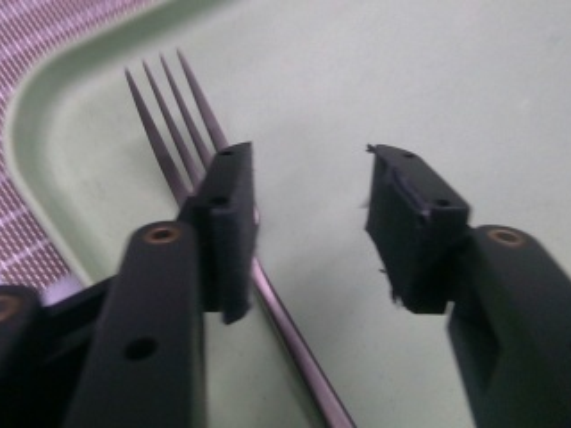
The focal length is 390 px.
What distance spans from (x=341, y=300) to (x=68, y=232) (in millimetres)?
89

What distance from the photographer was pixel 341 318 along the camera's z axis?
0.13 meters

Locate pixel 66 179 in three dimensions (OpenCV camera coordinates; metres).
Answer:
(-0.070, -0.011, 0.122)

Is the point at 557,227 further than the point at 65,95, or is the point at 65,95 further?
the point at 557,227

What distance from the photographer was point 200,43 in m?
0.14

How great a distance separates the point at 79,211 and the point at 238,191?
6.6cm

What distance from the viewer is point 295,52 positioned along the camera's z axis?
0.14m

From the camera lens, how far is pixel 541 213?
0.15 metres

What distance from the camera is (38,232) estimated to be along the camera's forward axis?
0.12 meters

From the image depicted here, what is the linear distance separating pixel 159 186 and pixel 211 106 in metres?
0.03

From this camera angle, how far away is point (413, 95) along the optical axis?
0.15 metres

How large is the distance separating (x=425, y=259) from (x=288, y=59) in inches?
3.82

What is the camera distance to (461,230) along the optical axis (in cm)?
7.8

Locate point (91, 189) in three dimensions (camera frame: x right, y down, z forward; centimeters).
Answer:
(-6.2, -0.8, 12.4)

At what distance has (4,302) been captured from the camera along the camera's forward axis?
60 millimetres

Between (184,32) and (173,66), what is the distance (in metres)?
0.01

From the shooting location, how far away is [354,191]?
0.14 metres

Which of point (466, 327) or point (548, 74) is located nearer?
point (466, 327)

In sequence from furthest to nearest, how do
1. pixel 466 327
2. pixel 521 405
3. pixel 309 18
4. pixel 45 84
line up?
pixel 309 18
pixel 45 84
pixel 466 327
pixel 521 405

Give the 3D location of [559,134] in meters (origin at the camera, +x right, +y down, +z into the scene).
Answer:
(0.115, -0.033, 0.161)

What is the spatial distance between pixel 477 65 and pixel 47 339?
174 millimetres

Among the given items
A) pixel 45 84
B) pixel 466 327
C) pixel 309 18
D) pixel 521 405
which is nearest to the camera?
pixel 521 405
